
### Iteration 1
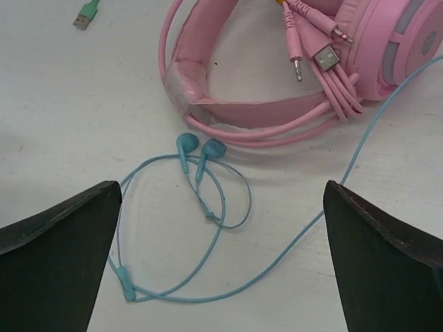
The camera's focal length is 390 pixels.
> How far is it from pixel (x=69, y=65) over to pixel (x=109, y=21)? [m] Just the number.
0.061

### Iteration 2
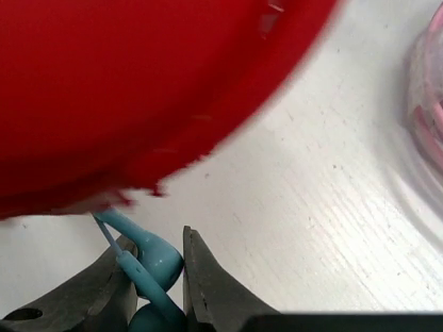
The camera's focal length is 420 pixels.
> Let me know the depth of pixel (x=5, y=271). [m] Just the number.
0.202
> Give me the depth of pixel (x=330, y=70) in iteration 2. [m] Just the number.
0.270
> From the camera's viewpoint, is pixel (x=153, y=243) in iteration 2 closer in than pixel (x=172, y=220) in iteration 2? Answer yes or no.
Yes
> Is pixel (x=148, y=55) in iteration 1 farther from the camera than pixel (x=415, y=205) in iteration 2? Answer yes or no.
Yes
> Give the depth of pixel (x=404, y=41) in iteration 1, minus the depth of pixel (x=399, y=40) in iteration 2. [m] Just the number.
-0.059
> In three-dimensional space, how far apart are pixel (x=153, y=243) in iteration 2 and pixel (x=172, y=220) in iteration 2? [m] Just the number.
0.097
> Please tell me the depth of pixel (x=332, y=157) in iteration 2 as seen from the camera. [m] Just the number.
0.244
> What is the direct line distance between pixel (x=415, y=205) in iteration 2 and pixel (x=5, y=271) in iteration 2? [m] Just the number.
0.221
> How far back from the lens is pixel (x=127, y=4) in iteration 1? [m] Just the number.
0.398
